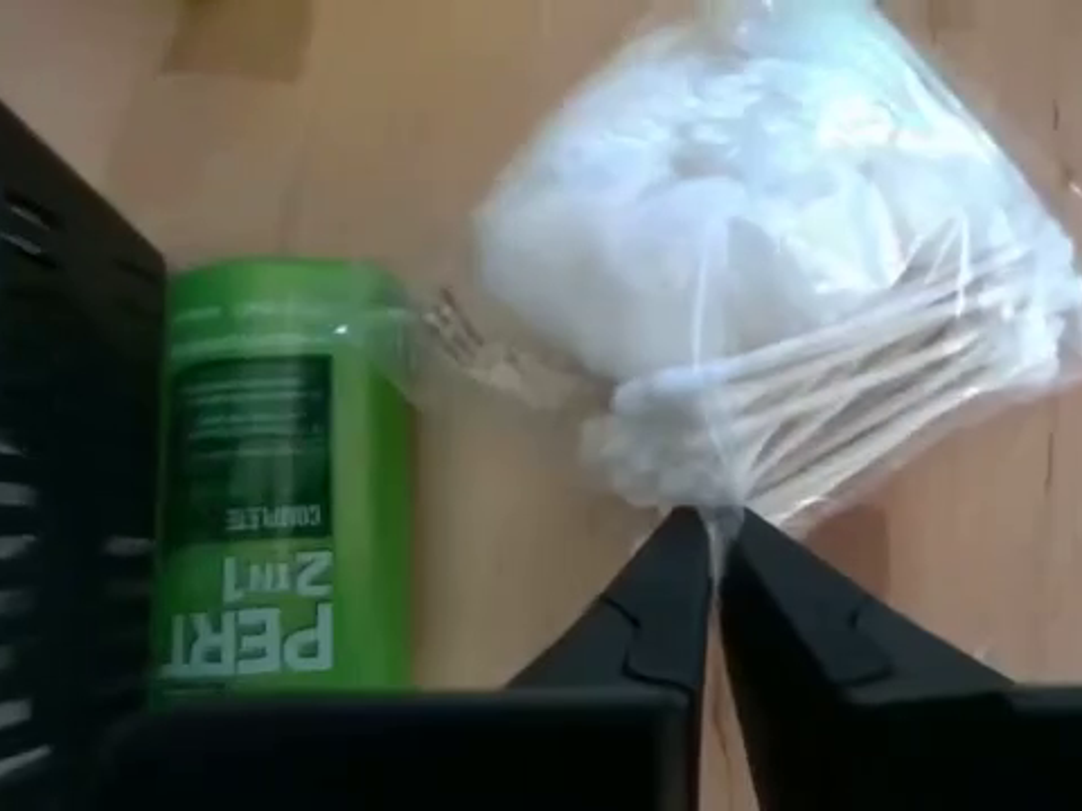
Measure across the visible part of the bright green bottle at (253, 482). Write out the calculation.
True size ≈ 3.8 cm
Edges: (160, 480), (410, 488)
Size in the image = √((410 − 160)² + (488 − 480)²) = 250 px
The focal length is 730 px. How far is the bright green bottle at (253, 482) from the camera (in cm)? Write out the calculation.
Depth = focal length × true size ÷ size in the image = 730 × 3.8 ÷ 250 = 11.1 cm
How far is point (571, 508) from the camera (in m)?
0.127
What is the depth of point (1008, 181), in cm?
12.9
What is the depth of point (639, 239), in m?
0.124
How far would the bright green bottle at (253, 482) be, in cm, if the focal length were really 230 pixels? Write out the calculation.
Depth = focal length × true size ÷ size in the image = 230 × 3.8 ÷ 250 = 3.5 cm
